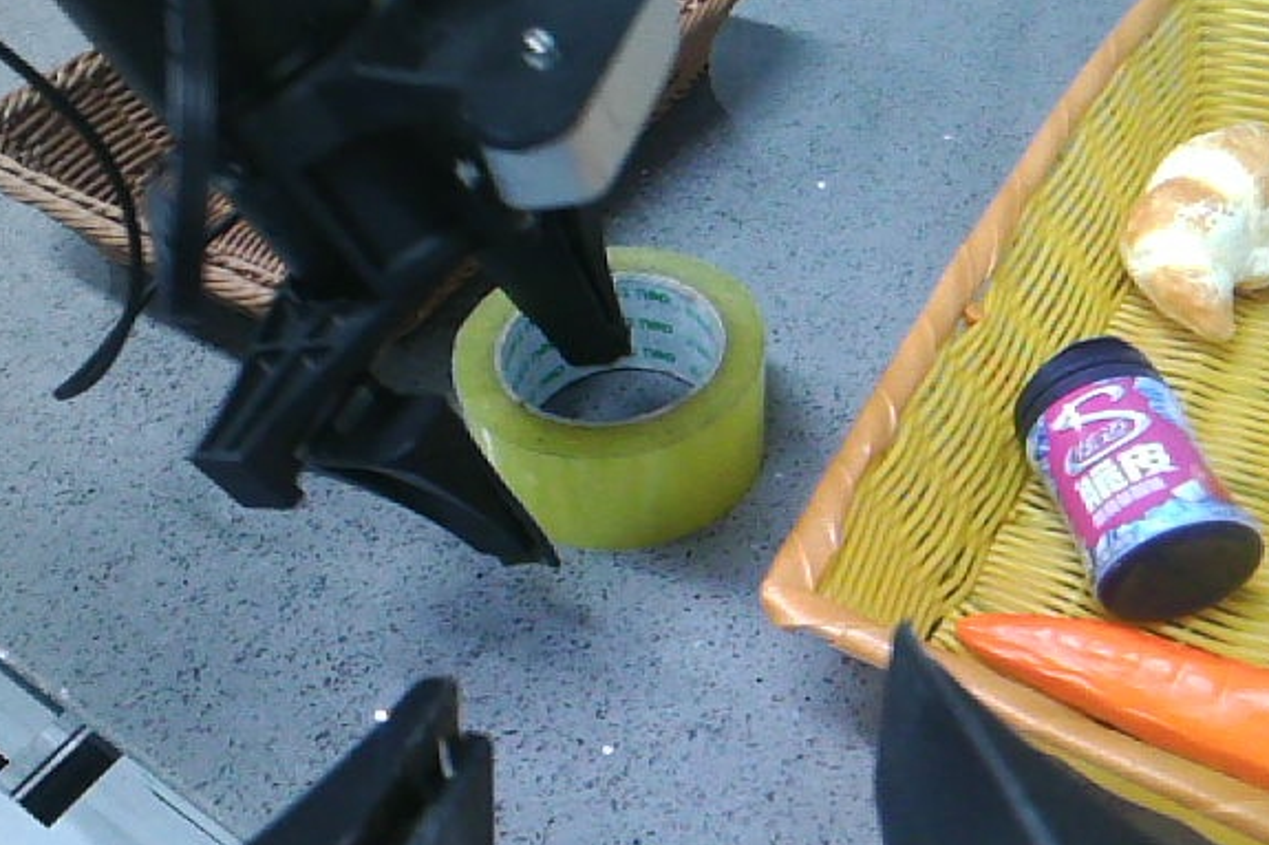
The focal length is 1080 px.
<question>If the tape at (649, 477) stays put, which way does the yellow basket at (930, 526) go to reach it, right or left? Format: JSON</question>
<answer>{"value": "left"}</answer>
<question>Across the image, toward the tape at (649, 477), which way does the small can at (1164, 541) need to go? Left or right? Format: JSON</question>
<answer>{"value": "left"}</answer>
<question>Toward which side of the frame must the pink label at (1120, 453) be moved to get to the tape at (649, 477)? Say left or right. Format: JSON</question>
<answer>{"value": "left"}</answer>
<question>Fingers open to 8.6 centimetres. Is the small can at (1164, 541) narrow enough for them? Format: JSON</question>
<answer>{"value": true}</answer>
